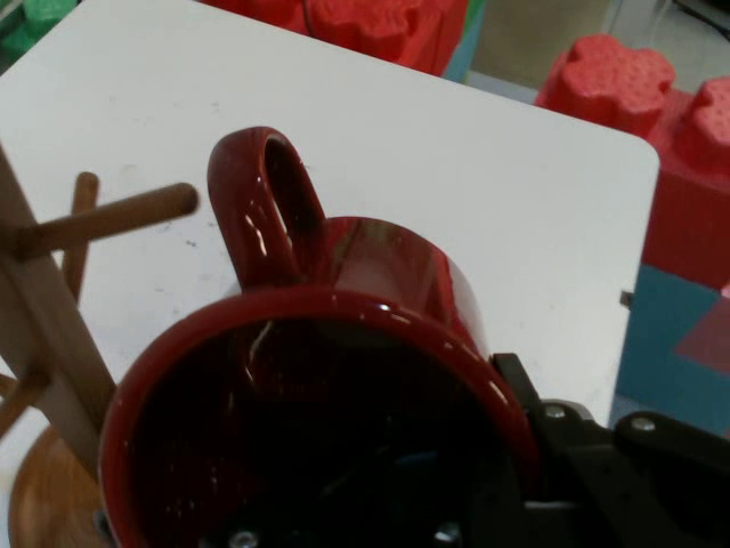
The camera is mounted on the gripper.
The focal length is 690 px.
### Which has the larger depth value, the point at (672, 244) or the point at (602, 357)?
the point at (672, 244)

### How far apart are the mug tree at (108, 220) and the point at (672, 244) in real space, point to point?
about 79.2 cm

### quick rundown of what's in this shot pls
A glossy dark red mug fills the foreground with its opening towards the camera, and black gripper parts are at its rim. Behind it is a white tabletop, with a wooden stand with pegs on the left. Big red and blue block-like pieces sit beyond the table's edge.

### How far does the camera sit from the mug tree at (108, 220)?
about 19.2 cm

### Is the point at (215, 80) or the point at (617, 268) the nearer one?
the point at (617, 268)

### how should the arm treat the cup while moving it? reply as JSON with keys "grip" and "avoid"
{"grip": "firm but gentle, since the glossy surface may be slippery", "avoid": "knocking it against the wooden stand or the table"}

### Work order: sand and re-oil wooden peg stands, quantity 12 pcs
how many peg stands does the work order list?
The work order lists 12 pcs.

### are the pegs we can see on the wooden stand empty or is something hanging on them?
The pegs in view are empty.

